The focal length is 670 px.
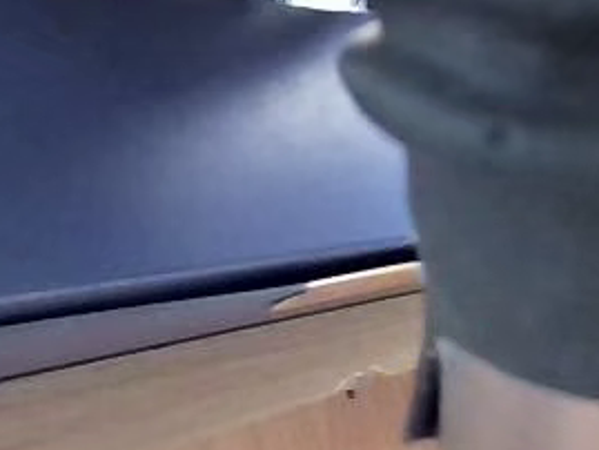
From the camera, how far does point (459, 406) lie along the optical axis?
7.8cm

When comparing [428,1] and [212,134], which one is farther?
[212,134]

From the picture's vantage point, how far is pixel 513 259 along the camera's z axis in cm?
6.7

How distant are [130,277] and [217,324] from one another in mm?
28

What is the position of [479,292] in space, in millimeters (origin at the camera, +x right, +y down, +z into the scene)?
(18, 7, 71)

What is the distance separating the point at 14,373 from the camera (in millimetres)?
94

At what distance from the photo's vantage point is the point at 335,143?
10.8 cm

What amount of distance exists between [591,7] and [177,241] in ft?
0.177

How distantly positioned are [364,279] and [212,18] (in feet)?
0.156

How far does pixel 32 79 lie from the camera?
8.5 centimetres

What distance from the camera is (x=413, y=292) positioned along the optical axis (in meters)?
0.129

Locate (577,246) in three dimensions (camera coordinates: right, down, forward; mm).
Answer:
(25, 2, 64)

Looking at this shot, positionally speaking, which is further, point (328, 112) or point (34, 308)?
point (328, 112)

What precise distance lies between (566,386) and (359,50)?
40 millimetres

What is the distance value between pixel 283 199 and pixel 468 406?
0.038 metres

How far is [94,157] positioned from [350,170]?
0.133ft

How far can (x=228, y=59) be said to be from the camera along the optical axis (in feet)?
0.344

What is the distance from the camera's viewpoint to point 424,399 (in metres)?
0.084

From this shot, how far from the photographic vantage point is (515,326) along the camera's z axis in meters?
0.070

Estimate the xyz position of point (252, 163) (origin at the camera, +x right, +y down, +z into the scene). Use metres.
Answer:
(-0.007, -0.009, 0.099)
